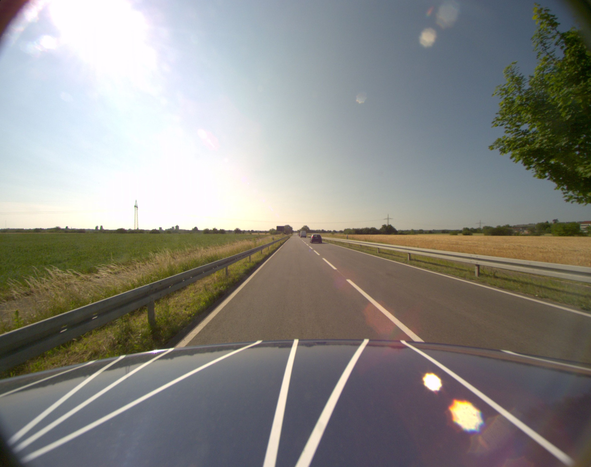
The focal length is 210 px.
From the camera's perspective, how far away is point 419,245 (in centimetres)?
2630

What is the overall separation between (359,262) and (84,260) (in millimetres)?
18558

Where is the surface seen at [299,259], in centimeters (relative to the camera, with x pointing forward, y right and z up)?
(1352, 22, -152)

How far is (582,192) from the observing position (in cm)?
510

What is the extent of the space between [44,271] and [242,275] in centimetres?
1193

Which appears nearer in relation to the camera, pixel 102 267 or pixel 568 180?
pixel 568 180

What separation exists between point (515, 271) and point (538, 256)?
1454 centimetres

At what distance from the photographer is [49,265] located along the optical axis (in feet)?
41.8

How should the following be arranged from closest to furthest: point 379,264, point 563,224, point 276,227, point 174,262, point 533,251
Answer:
point 174,262
point 379,264
point 533,251
point 276,227
point 563,224

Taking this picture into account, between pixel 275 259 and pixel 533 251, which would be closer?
pixel 275 259

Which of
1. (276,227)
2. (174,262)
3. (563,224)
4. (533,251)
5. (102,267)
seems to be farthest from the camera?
(563,224)

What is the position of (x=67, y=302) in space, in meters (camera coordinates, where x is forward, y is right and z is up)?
(4.01, -4.44, -1.28)

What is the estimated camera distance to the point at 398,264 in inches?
411

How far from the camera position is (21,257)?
49.6 ft

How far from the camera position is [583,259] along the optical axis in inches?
502

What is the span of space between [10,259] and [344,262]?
75.8 feet

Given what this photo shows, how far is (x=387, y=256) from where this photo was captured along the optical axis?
510 inches

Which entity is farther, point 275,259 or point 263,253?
point 263,253

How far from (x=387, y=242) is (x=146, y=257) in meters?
29.3

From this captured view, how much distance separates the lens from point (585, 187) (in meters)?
5.04

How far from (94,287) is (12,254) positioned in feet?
73.4

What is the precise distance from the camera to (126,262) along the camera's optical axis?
13535 millimetres

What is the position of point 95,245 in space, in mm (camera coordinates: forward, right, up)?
(26566, -25730, -1168)
